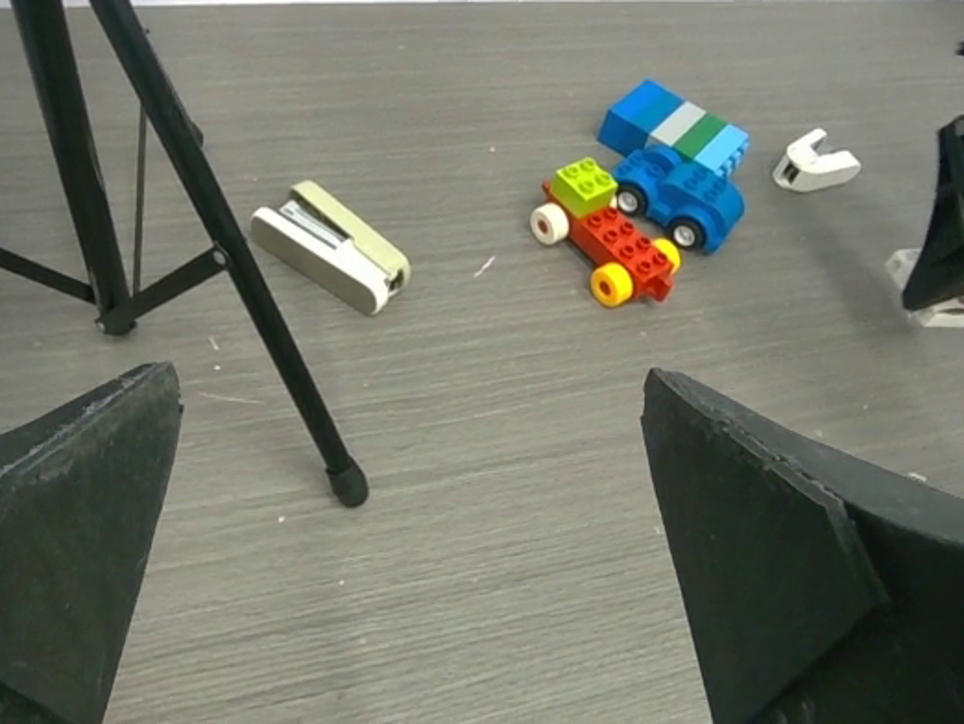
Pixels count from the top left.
Project the fingertip-to-black tripod located at [65, 115] vector onto the approach axis: how long is it?
(1) 19.6 centimetres
(2) 66.0 centimetres
(3) 10.7 centimetres
(4) 35.9 centimetres
1
Does the black tripod located at [65, 115] appear on the right-hand side relative to the gripper?
(1) No
(2) Yes
1
